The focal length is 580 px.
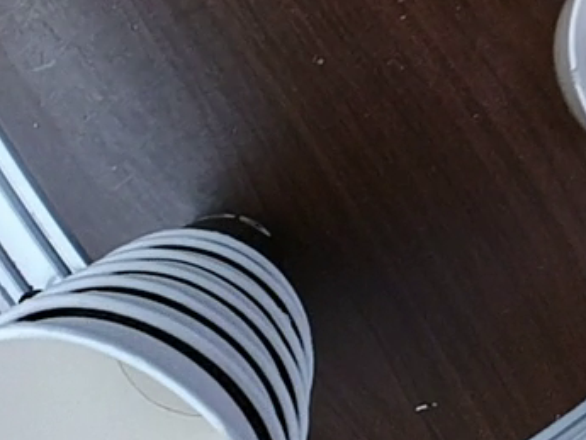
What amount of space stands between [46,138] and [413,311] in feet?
0.75

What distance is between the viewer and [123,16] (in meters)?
0.29

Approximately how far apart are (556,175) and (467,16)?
0.335ft

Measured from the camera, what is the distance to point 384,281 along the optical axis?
314 millimetres

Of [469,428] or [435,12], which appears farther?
[469,428]

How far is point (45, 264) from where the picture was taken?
31.8 centimetres

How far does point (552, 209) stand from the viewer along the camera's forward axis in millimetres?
304

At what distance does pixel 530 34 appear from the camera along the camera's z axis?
0.939 feet

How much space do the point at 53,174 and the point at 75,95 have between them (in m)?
0.05

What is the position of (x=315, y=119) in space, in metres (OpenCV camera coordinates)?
(0.011, -0.052, 0.299)

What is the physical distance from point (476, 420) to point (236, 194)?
20.0cm

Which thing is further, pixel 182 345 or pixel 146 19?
pixel 146 19

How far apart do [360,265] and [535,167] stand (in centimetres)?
11.2

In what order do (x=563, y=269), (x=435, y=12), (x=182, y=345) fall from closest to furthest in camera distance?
1. (x=182, y=345)
2. (x=435, y=12)
3. (x=563, y=269)

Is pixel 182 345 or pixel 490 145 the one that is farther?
pixel 490 145

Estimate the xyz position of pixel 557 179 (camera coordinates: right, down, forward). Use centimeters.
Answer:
(14.9, -2.2, 30.1)

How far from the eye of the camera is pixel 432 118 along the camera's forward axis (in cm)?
29.7

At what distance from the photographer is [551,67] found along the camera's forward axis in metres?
0.29

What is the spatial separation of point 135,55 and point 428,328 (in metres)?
0.22

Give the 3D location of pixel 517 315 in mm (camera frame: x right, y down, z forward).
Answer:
(130, 57, 317)

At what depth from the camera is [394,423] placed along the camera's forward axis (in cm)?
33.1

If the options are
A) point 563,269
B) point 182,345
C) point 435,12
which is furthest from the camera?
point 563,269

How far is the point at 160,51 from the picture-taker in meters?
0.29
